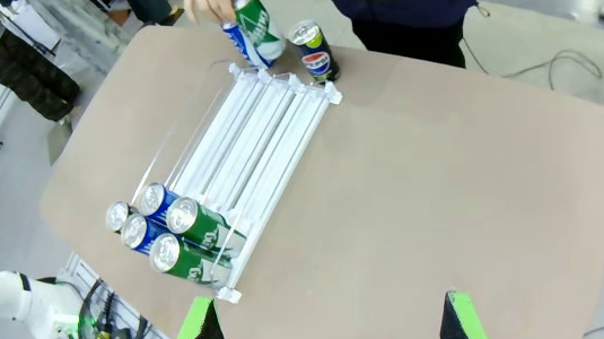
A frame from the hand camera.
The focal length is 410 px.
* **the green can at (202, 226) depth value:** 522mm.
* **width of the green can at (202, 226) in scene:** 48mm.
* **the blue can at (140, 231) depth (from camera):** 529mm.
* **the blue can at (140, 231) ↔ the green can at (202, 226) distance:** 99mm.
